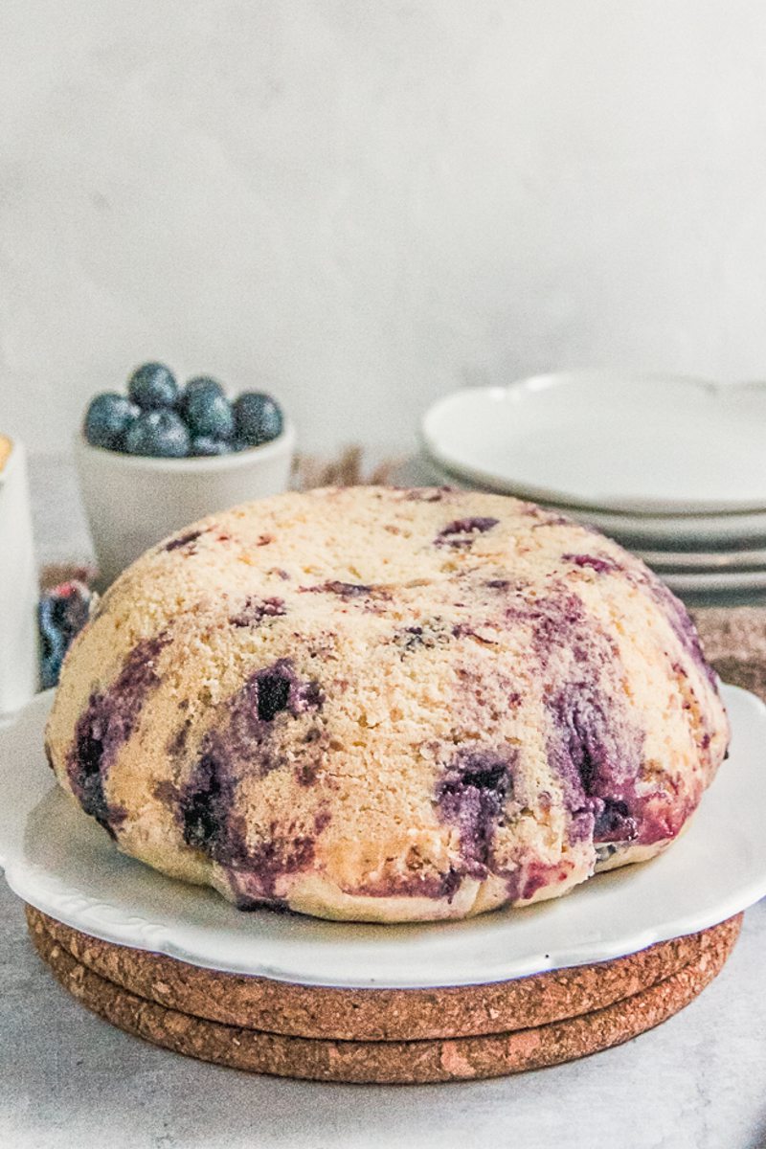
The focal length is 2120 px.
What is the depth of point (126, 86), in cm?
92.3
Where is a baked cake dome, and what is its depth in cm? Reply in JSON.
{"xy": [387, 708], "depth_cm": 53.2}
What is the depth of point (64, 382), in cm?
98.5
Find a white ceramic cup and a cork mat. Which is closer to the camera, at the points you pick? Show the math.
White ceramic cup: pixel (168, 493), depth ≈ 73.5 cm
Cork mat: pixel (377, 1004), depth ≈ 52.3 cm
Comparison: 52.3 < 73.5
Closer to the camera: cork mat
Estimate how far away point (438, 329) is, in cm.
98.2
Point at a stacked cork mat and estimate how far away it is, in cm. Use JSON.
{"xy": [383, 1016], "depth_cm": 52.3}
